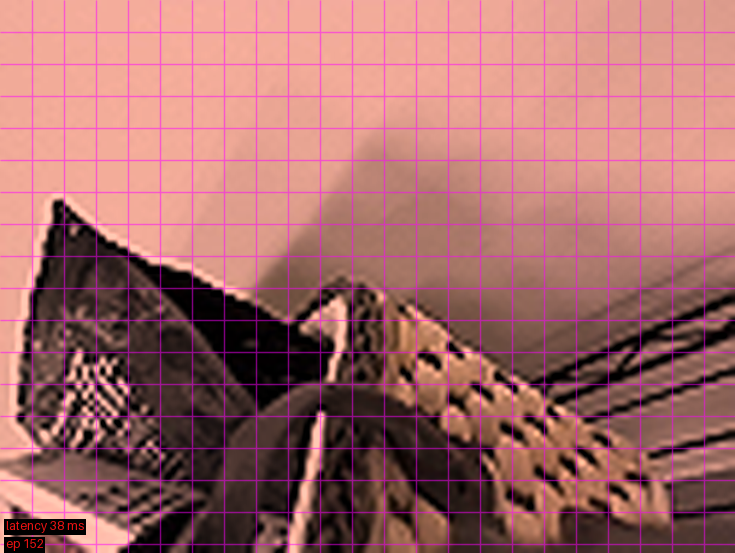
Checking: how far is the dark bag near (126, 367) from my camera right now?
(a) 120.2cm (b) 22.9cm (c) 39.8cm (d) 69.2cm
(b) 22.9cm
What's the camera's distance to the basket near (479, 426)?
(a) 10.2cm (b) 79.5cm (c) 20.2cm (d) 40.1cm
(c) 20.2cm
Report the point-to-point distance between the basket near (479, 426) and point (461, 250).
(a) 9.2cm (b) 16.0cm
(b) 16.0cm
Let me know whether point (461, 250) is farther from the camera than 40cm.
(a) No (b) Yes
(a) No
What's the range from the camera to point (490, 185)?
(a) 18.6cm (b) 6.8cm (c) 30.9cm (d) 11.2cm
(c) 30.9cm
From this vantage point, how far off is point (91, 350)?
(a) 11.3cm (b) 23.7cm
(b) 23.7cm
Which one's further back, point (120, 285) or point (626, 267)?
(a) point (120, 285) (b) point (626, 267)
(b) point (626, 267)
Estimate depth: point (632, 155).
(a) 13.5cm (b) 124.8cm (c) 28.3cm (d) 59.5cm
(c) 28.3cm
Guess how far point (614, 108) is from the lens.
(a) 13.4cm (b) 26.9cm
(b) 26.9cm
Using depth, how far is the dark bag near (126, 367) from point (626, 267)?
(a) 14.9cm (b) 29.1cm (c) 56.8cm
(b) 29.1cm
